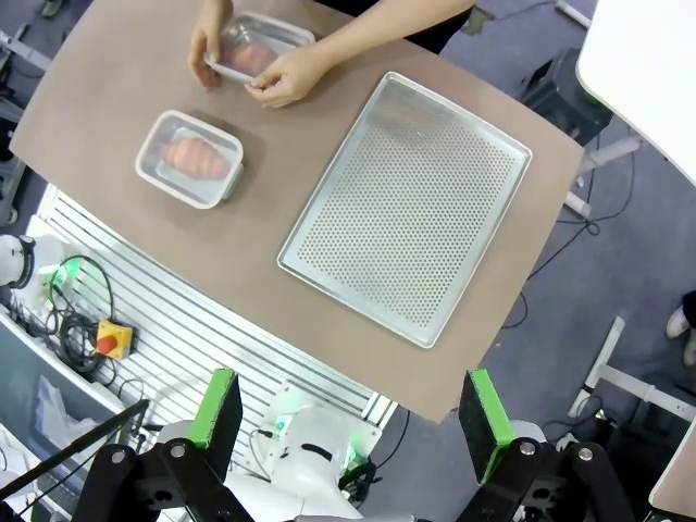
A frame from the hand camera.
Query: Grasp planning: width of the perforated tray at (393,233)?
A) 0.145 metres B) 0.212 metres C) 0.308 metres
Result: C) 0.308 metres
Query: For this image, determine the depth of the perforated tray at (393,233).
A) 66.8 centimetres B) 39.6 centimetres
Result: A) 66.8 centimetres
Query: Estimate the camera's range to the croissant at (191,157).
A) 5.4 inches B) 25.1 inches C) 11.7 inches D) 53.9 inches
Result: B) 25.1 inches
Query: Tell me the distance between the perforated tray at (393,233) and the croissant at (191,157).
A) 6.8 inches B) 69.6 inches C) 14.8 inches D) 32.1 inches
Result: C) 14.8 inches
